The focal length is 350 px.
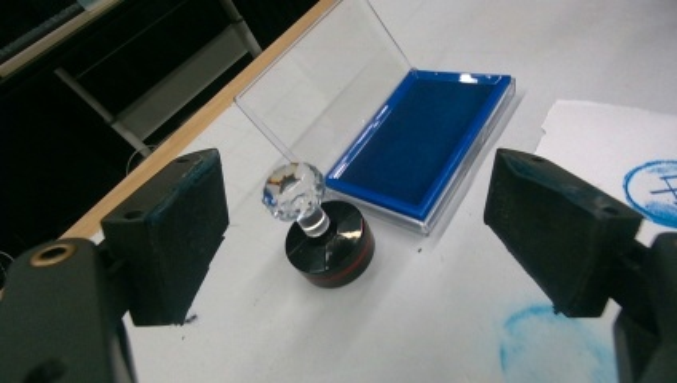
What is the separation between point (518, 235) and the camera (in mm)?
91

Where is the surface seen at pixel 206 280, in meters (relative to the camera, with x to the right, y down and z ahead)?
(-0.096, 0.066, 0.254)

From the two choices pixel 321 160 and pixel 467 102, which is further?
pixel 321 160

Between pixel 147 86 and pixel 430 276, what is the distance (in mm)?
1709

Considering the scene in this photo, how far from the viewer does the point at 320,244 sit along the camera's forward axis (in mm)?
203

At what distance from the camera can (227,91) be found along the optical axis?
19.80 inches

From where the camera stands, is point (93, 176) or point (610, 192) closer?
point (610, 192)

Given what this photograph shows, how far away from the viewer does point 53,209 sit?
1476 millimetres

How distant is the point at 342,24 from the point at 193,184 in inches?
8.82

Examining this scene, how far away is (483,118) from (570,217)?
0.574 feet

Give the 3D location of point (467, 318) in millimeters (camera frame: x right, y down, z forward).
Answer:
(65, 64, 172)

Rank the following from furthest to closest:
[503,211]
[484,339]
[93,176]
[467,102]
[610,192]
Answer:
[93,176]
[467,102]
[610,192]
[484,339]
[503,211]

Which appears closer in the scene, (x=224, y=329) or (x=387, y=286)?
(x=387, y=286)

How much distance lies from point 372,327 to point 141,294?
0.140 meters

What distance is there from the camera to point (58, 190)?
4.789 ft

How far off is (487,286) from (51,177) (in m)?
1.784

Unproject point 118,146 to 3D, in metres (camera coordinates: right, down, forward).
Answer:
(-0.970, -0.201, 1.527)

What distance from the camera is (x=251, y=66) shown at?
0.529m

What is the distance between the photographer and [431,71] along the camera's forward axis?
0.938 feet

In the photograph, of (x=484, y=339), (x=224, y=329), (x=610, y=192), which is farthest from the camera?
(x=224, y=329)

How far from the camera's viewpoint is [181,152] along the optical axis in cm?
39.6

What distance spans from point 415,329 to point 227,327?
4.74 inches

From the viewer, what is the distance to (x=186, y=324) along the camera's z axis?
0.235m
